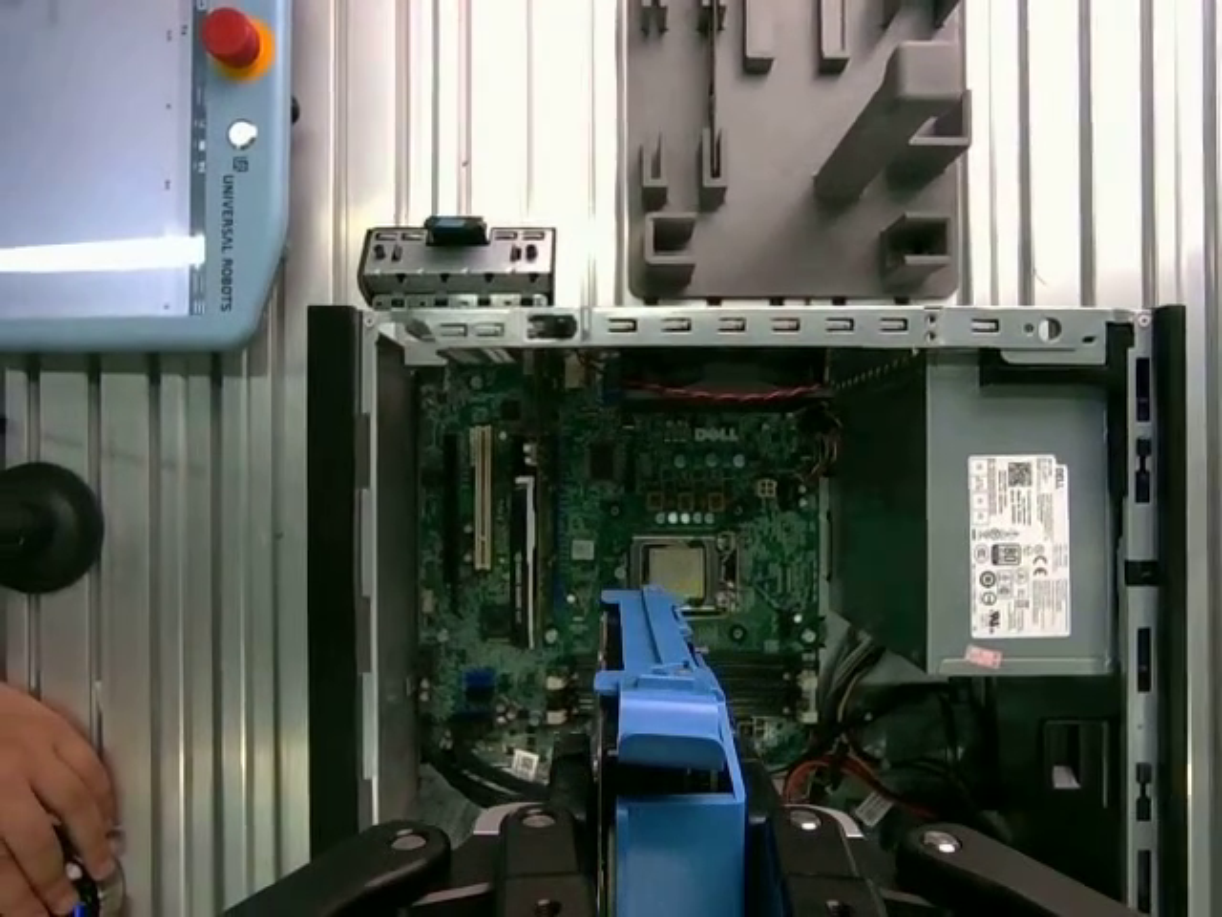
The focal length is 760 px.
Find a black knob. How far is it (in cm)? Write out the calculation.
Position in the image: (48, 507)
Edges: (51, 465), (51, 591)
Apparent size = 591 - 465 = 126 px
Physical size: about 8.0 cm
Distance = focal length * physical size / apparent size = 760 * 8.0 / 126 = 48.3 cm
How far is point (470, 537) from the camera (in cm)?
45.5
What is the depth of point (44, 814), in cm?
42.9
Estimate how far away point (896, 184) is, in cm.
47.1
